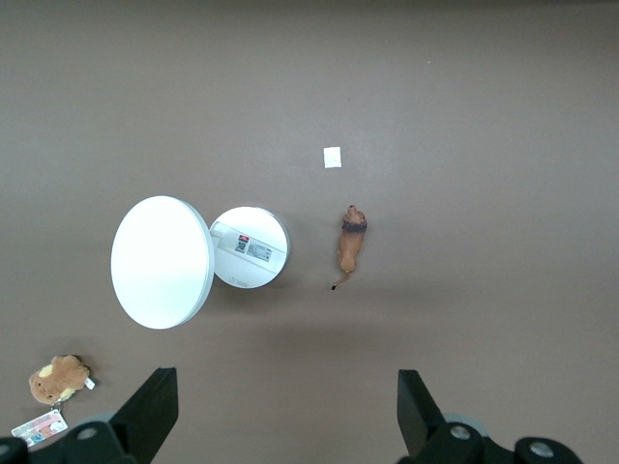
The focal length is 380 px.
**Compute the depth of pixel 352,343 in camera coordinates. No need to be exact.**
Pixel 352,343 sits about 57 centimetres away.

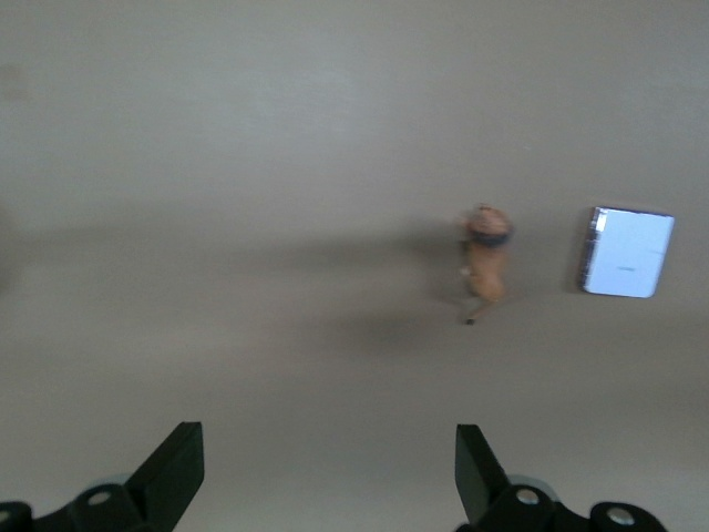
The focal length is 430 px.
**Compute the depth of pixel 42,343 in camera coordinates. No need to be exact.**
Pixel 42,343 sits about 43 centimetres away.

